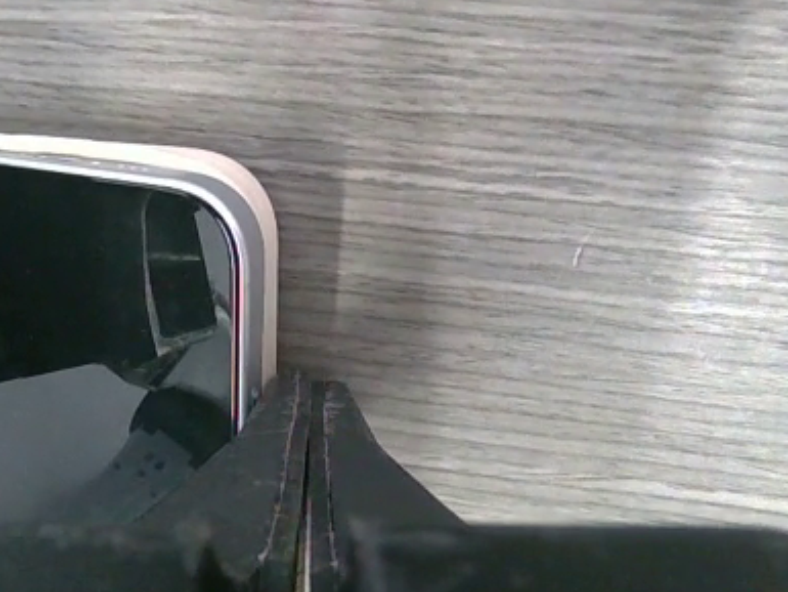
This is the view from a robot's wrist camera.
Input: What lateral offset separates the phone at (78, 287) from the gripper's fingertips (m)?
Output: That's 0.040 m to the left.
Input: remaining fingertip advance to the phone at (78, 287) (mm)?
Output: The phone at (78, 287) is 10 mm ahead.
